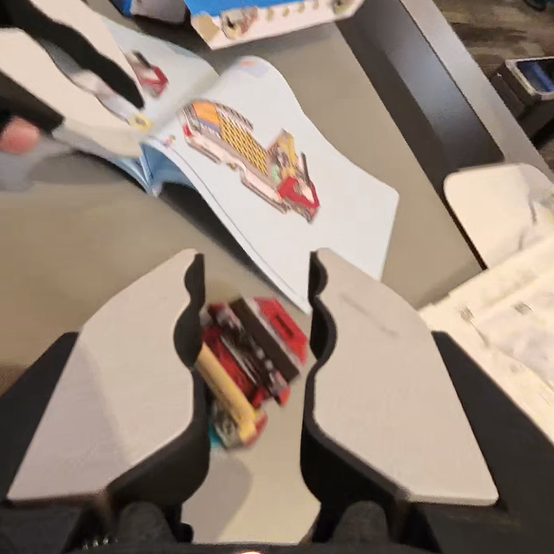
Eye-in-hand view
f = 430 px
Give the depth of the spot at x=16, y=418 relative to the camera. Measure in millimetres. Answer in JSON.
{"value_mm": 72}
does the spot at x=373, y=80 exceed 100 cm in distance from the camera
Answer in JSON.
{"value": false}
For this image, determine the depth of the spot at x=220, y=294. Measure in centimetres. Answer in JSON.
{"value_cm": 27.4}
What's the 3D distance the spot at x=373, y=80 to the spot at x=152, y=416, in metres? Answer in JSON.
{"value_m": 0.448}
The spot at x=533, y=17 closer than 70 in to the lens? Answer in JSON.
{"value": false}
